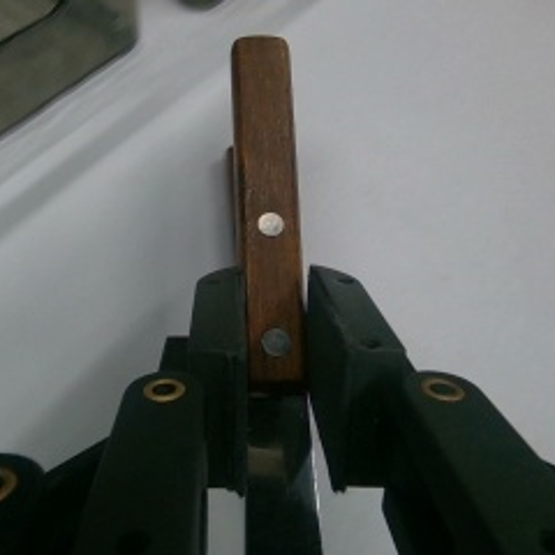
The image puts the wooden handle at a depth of 10 centimetres.
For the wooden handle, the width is 1 centimetre.
